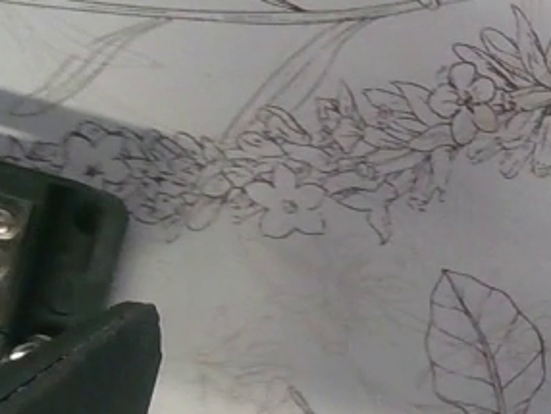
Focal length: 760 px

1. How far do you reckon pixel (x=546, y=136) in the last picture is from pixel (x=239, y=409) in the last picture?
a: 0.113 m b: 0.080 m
a
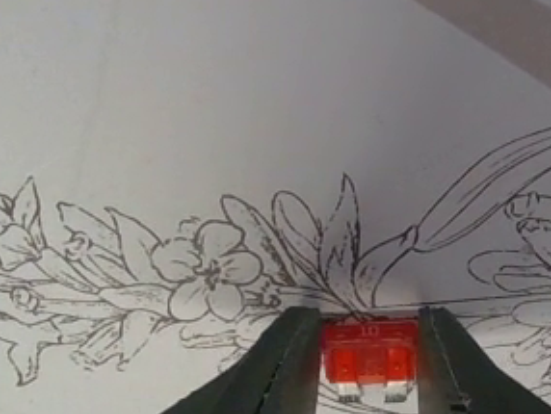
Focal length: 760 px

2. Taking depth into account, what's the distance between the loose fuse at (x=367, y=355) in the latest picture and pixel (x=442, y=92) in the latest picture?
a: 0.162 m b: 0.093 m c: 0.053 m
c
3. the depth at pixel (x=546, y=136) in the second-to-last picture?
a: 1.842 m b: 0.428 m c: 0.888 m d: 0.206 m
d
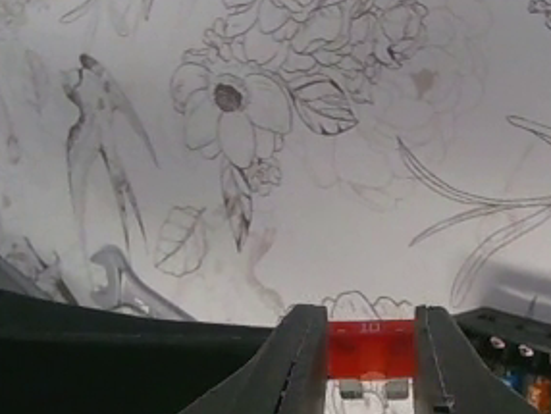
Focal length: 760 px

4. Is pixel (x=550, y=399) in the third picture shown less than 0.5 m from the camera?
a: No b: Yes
b
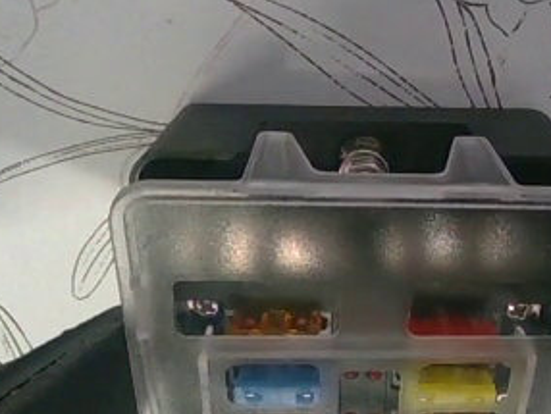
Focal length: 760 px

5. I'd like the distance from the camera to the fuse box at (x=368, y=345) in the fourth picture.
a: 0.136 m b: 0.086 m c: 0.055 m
a
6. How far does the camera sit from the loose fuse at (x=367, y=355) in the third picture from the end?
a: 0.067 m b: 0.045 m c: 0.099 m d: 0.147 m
d
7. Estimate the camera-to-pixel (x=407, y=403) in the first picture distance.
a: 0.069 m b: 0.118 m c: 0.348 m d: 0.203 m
d
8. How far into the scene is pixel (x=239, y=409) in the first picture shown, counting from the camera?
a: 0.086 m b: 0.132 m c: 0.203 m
c
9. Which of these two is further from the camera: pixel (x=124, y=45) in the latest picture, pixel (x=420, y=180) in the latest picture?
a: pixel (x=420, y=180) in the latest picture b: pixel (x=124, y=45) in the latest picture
b
